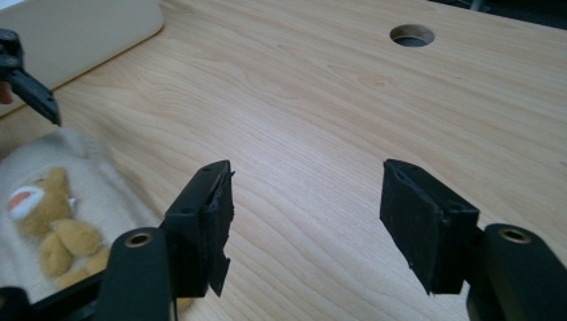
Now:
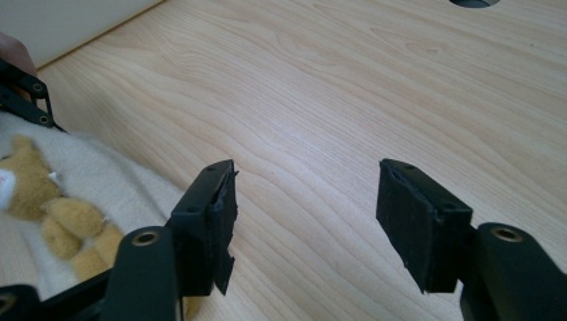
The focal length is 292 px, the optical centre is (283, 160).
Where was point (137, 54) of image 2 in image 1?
[115, 92]
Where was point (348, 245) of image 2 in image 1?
[311, 257]
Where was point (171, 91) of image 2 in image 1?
[149, 126]
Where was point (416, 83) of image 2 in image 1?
[367, 112]
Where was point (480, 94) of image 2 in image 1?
[420, 120]
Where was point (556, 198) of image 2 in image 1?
[482, 205]
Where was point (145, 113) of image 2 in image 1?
[123, 147]
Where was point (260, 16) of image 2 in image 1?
[229, 56]
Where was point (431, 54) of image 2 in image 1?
[379, 86]
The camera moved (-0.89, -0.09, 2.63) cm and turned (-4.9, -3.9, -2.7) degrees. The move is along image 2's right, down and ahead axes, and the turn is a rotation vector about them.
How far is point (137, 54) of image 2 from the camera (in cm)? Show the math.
Match in image 1: (115, 92)
Lens distortion: small
Corrected for the turn = (115, 92) rotated by (4.9, 3.9, 2.7) degrees = (141, 61)
Disparity in y = 61 - 54 = 7 px, too small to triangulate
Depth by eye ≈ 31.3 cm
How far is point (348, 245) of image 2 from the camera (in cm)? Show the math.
Match in image 1: (311, 257)
Lens distortion: small
Corrected for the turn = (311, 257) rotated by (4.9, 3.9, 2.7) degrees = (326, 232)
Disparity in x = 326 - 348 = -22 px
Pixels from centre = 326 - 283 = 43 px
Depth = (focal length × move right - pixels from centre × move ahead) / disparity = (292 × (-0.89) - 43 × 2.63) / (-22) = (-259.88 - 113.09) / (-22) = -372.97 / (-22) = 17.0 cm
